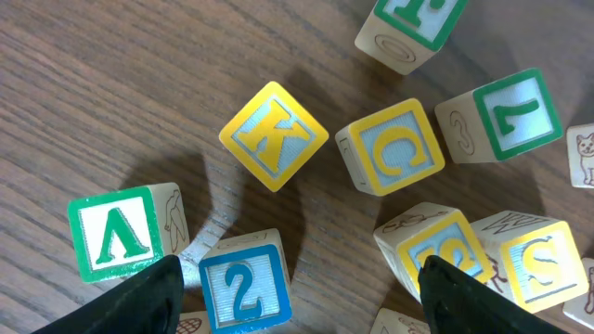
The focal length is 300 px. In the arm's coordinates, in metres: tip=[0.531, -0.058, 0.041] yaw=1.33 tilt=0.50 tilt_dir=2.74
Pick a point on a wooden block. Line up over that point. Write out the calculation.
Wooden block: pixel (388, 147)
Going straight down, the gripper lands at: (289, 244)
Gap right in the image ≈ 0.035 m
Gap up in the image ≈ 0.043 m
Image right, in the arm's axes = (cos(yaw), sin(yaw)) = (cos(1.33), sin(1.33)) = (0.238, 0.971)
Image up, in the arm's axes = (-sin(yaw), cos(yaw)) = (-0.971, 0.238)
Move = gap right · image right + gap up · image up = 0.035 · (0.238, 0.971) + 0.043 · (-0.971, 0.238) = (-0.033, 0.044) m
Target = tip + move = (0.531, -0.058) + (-0.033, 0.044) = (0.498, -0.014) m
Distance to move = √((-0.033)² + 0.044²) = 0.055 m
Lined up already (within 0.02 m)? 0.055 ≥ 0.02, so no
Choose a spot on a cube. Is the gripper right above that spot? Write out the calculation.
Cube: pixel (244, 275)
Going straight down, the gripper lands at: (289, 244)
Gap right in the image ≈ -0.017 m
Gap up in the image ≈ -0.005 m
Image right, in the arm's axes = (cos(yaw), sin(yaw)) = (cos(1.33), sin(1.33)) = (0.238, 0.971)
Image up, in the arm's axes = (-sin(yaw), cos(yaw)) = (-0.971, 0.238)
Move = gap right · image right + gap up · image up = -0.017 · (0.238, 0.971) + (-0.005) · (-0.971, 0.238) = (0.001, -0.018) m
Target = tip + move = (0.531, -0.058) + (0.001, -0.018) = (0.532, -0.076) m
Distance to move = √(0.001² + (-0.018)²) = 0.018 m
Lined up (within 0.02 m)? 0.018 < 0.02, so yes
